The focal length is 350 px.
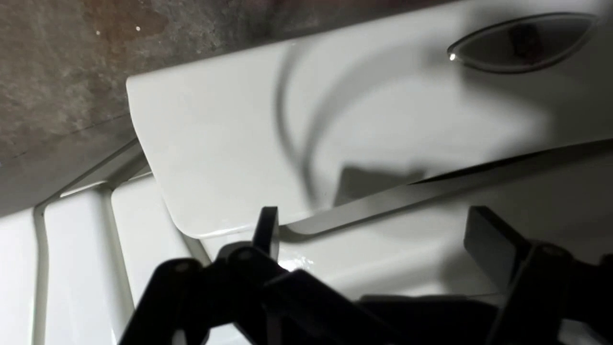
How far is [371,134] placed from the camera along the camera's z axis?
24.2 cm

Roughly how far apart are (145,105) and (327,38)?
140 mm

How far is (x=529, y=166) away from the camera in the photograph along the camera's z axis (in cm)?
27.1

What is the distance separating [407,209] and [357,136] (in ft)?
0.27

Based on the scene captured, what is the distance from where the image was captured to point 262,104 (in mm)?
248

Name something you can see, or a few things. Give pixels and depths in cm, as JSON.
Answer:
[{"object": "oval emblem", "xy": [522, 43], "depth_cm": 23.0}]

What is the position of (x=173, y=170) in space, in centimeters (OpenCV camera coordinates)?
(-9.9, -0.3, 25.8)

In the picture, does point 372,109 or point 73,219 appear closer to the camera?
point 372,109

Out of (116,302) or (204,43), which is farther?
(204,43)

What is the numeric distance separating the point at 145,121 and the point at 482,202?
0.855ft

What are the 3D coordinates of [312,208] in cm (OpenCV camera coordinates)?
(0.2, 2.4, 25.0)

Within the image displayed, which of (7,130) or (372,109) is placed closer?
(372,109)

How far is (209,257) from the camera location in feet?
0.95

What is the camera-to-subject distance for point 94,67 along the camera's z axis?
1.11 metres

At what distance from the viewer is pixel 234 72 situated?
249mm

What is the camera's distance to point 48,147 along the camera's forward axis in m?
1.23

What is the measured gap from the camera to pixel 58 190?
1.095 ft

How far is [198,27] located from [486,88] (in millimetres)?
1011
